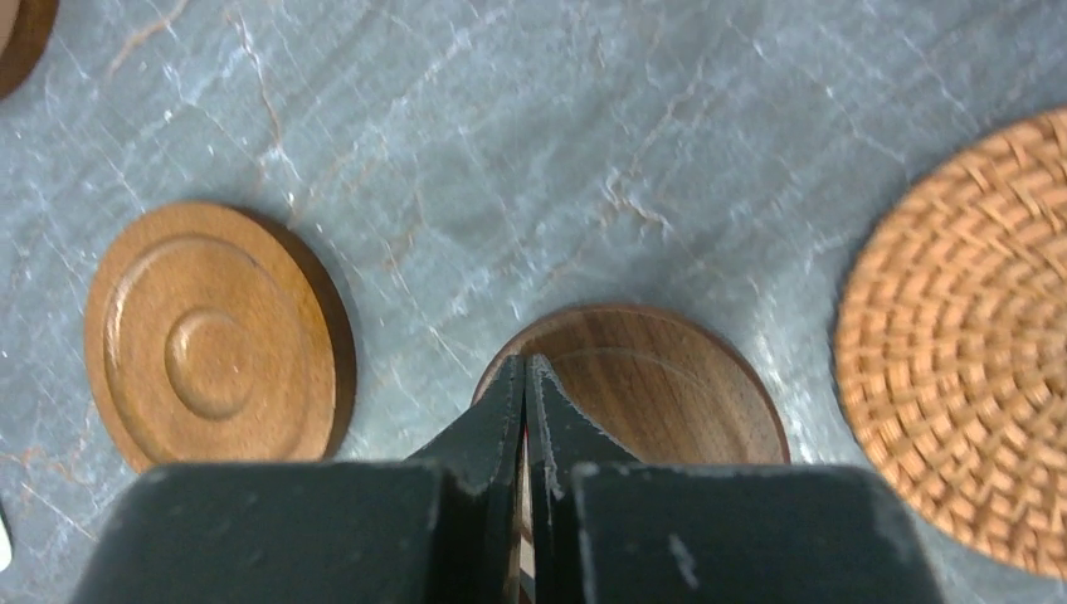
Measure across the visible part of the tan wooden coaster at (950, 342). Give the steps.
Physical size ~ 8.8 cm
Edge pixels: (950, 160), (950, 534)
Size in pixels = 534 - 160 = 374 px
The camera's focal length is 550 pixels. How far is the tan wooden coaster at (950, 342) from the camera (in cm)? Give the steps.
Depth = focal length * physical size / size in pixels = 550 * 8.8 / 374 = 12.9 cm
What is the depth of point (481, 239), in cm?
16.1
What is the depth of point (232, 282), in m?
0.18
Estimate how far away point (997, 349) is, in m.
0.12
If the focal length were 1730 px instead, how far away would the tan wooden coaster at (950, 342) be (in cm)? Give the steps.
Depth = focal length * physical size / size in pixels = 1730 * 8.8 / 374 = 40.7 cm
